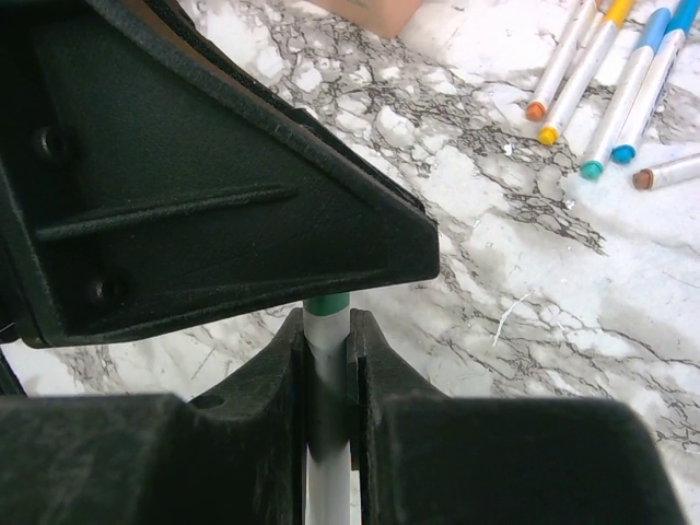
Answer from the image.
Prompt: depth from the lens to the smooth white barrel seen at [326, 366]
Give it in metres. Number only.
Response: 0.114

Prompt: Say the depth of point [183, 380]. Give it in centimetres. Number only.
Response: 32.4

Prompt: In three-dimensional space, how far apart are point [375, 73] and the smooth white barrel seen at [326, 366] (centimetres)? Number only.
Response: 28.8

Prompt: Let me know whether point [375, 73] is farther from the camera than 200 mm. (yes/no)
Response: yes

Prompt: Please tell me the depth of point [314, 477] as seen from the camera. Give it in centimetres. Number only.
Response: 11.8

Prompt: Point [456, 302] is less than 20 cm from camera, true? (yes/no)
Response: no

